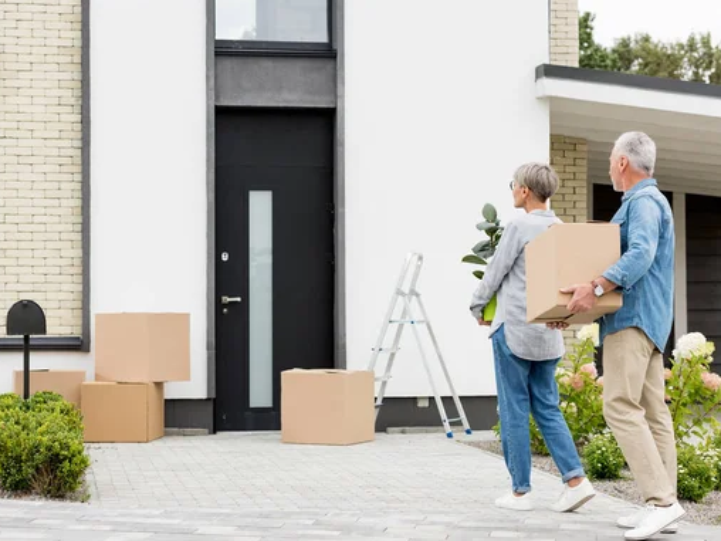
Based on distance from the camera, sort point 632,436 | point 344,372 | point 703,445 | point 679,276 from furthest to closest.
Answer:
1. point 679,276
2. point 344,372
3. point 703,445
4. point 632,436

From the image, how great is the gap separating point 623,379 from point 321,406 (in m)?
4.67

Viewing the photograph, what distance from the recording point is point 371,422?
10.7 m

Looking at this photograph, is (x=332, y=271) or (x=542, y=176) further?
(x=332, y=271)

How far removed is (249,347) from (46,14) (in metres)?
3.31

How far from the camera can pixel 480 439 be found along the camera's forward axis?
1078cm

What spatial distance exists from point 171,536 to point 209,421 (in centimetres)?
537

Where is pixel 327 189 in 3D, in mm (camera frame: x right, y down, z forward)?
(-286, -694, 11615)

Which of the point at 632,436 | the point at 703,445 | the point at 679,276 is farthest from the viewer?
the point at 679,276

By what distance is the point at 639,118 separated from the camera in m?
12.0

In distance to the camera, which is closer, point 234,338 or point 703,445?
point 703,445

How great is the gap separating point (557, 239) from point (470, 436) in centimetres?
535

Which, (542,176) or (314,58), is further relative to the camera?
(314,58)

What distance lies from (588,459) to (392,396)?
136 inches

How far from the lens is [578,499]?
666 centimetres

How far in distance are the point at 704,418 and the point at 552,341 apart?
2.33 metres

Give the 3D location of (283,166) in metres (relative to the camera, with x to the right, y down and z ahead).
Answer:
(-0.66, -0.88, 11.56)

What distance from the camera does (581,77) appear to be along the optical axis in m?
11.5

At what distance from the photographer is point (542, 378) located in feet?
22.4

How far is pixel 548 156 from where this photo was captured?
1172cm

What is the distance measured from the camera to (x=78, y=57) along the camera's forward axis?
11.5 metres

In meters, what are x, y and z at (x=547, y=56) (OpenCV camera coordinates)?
(1.62, -1.86, 11.74)

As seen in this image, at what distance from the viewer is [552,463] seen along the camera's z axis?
8919 millimetres
